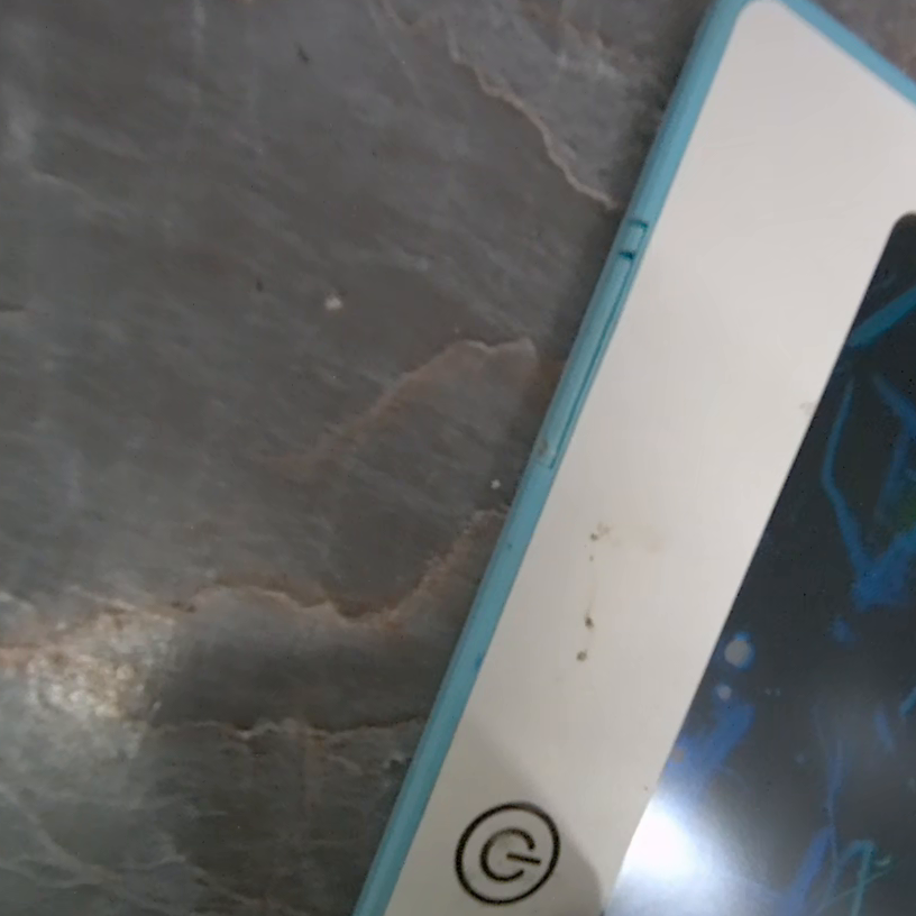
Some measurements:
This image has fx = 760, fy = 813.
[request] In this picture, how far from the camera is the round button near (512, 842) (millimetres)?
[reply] approximately 92 mm
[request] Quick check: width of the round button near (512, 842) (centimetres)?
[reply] approximately 1.3 cm
